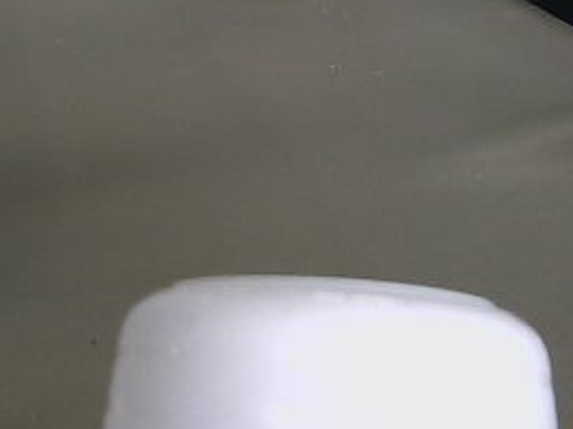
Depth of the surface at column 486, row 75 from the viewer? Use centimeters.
Somewhere near 83.7 cm.

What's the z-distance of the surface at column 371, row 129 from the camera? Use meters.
I'd estimate 0.753 m.

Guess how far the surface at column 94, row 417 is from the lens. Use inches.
I'd estimate 19.4 in.

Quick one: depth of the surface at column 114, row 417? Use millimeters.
Close to 142 mm.

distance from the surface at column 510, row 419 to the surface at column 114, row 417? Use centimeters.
About 5.3 cm.

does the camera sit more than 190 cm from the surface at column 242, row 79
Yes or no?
No.

